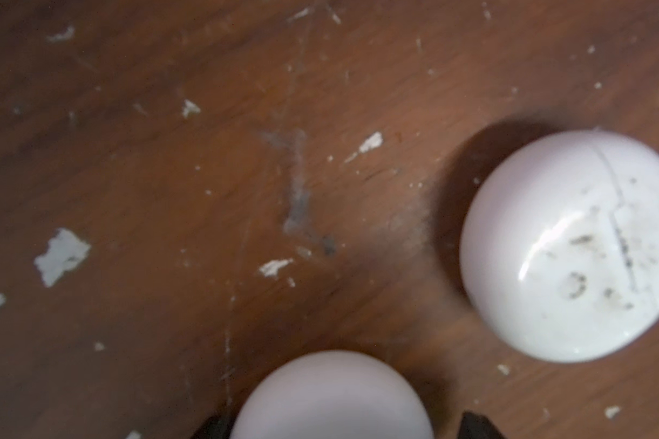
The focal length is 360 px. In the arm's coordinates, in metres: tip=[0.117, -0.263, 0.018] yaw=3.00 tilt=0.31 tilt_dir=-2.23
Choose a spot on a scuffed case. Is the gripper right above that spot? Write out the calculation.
Scuffed case: at (575, 246)
Going straight down, the gripper lands at: (343, 417)
Error right in the picture ≈ 0.043 m
Error up in the picture ≈ 0.048 m
Picture right, in the arm's axes = (cos(yaw), sin(yaw)) = (cos(3.00), sin(3.00)) = (-0.990, 0.141)
Picture up, in the arm's axes = (-sin(yaw), cos(yaw)) = (-0.141, -0.990)
Move = error right * picture right + error up * picture up = 0.043 * (-0.990, 0.141) + 0.048 * (-0.141, -0.990) = (-0.049, -0.041) m
Target = tip + move = (0.117, -0.263) + (-0.049, -0.041) = (0.068, -0.304) m
Length of the move = sqrt((-0.049)^2 + (-0.041)^2) = 0.064 m
Lined up (within 0.02 m)? 0.064 >= 0.02, so no
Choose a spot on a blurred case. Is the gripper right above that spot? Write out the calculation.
Blurred case: at (330, 431)
Going straight down, the gripper lands at: (343, 417)
Error right in the picture ≈ -0.006 m
Error up in the picture ≈ 0.010 m (as if seen from straight overhead; perspective puts the point's pixel below the landing spot)
Picture right, in the arm's axes = (cos(yaw), sin(yaw)) = (cos(3.00), sin(3.00)) = (-0.990, 0.141)
Picture up, in the arm's axes = (-sin(yaw), cos(yaw)) = (-0.141, -0.990)
Move = error right * picture right + error up * picture up = -0.006 * (-0.990, 0.141) + 0.010 * (-0.141, -0.990) = (0.005, -0.011) m
Target = tip + move = (0.117, -0.263) + (0.005, -0.011) = (0.122, -0.274) m
Length of the move = sqrt(0.005^2 + (-0.011)^2) = 0.012 m
Lined up (within 0.02 m)? 0.012 < 0.02, so yes
